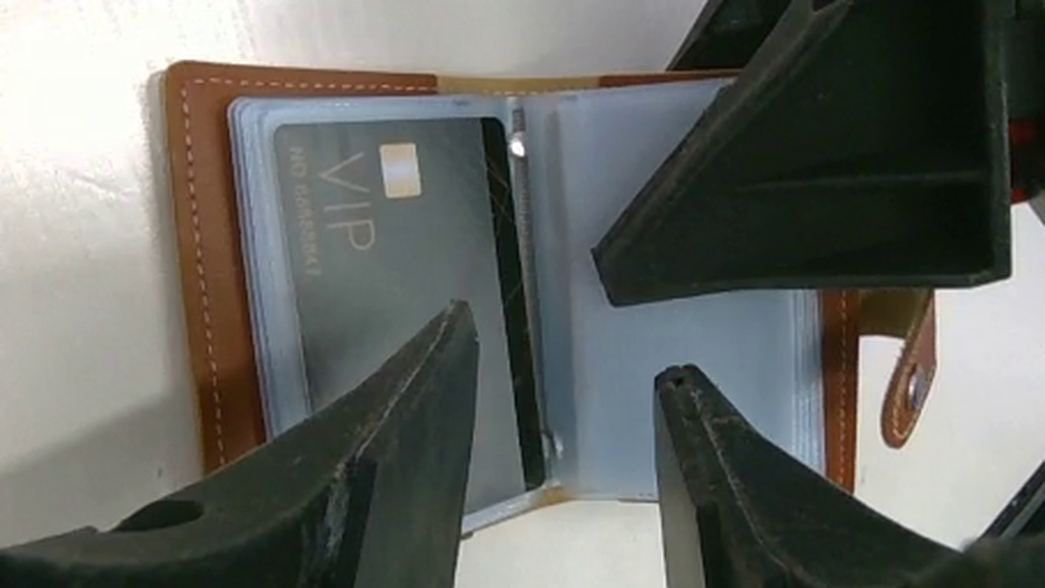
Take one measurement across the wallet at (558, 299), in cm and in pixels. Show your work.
Actual size ~ 15.5 cm
Edges: (184, 291), (933, 308)
Size in the image = sqrt((933 - 184)**2 + (308 - 291)**2) = 749 px
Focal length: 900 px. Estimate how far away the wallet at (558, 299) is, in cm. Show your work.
Depth = focal length * actual size / size in the image = 900 * 15.5 / 749 = 18.6 cm
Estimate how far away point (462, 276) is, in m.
0.20
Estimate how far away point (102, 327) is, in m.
0.16
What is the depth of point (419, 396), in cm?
12.1
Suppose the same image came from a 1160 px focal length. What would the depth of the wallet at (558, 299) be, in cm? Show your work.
Depth = focal length * actual size / size in the image = 1160 * 15.5 / 749 = 24.0 cm
